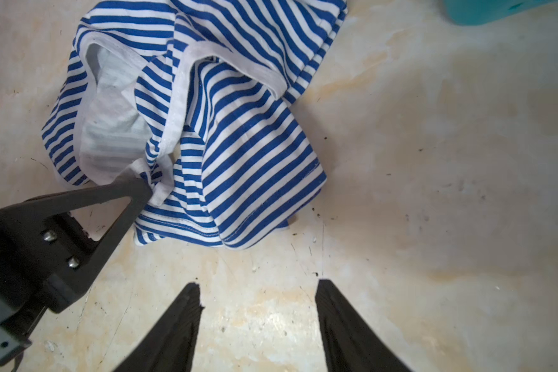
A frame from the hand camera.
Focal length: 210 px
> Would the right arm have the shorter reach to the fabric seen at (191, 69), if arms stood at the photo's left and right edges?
No.
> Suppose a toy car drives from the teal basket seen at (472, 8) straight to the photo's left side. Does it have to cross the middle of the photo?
Yes.
